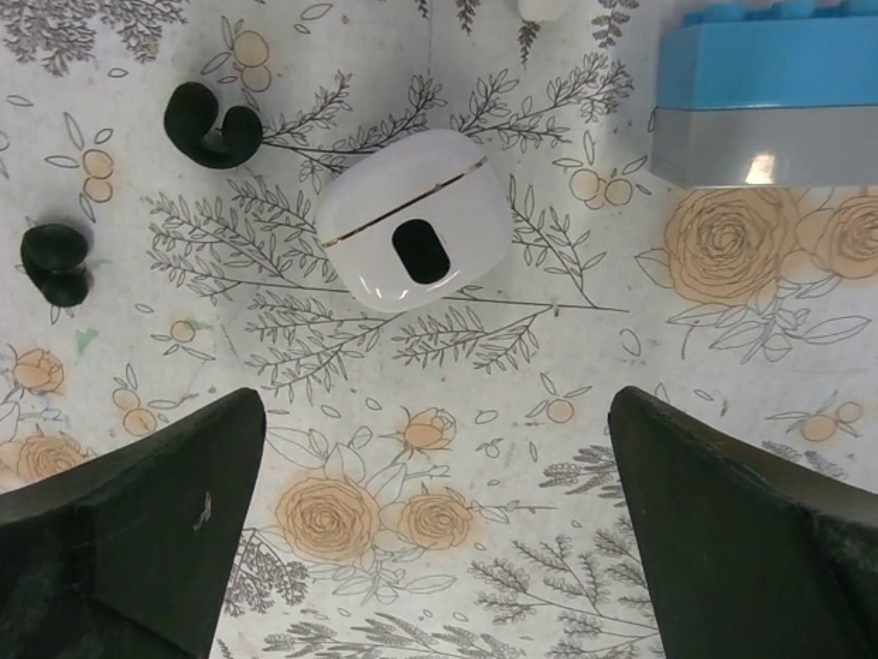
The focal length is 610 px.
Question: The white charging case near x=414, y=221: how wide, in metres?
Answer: 0.052

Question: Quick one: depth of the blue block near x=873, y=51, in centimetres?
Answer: 13.9

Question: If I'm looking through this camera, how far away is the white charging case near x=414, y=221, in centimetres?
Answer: 16.6

